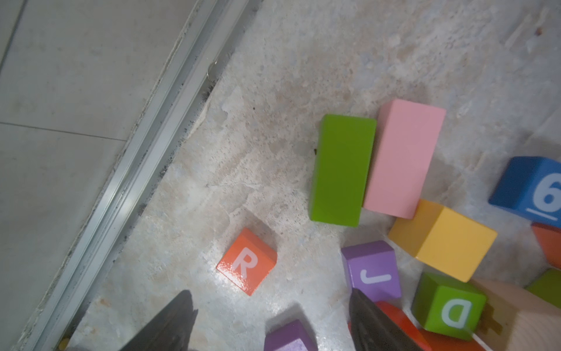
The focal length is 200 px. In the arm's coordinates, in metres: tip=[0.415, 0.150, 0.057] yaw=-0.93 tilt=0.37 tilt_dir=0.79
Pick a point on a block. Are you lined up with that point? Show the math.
Block: at (345, 143)
Going straight down, the gripper lands at: (277, 258)
Offset right in the picture ≈ 0.041 m
Offset up in the picture ≈ 0.068 m
Picture right, in the arm's axes = (cos(yaw), sin(yaw)) = (cos(-0.93), sin(-0.93)) = (0.598, -0.802)
Picture up, in the arm's axes = (-sin(yaw), cos(yaw)) = (0.802, 0.598)
Move = offset right · picture right + offset up · picture up = 0.041 · (0.598, -0.802) + 0.068 · (0.802, 0.598) = (0.079, 0.008) m
Goal = tip + move = (0.415, 0.150) + (0.079, 0.008) = (0.494, 0.158) m
Length of the move = √(0.079² + 0.008²) = 0.079 m
Lined up (within 0.02 m)? 0.079 ≥ 0.02, so no
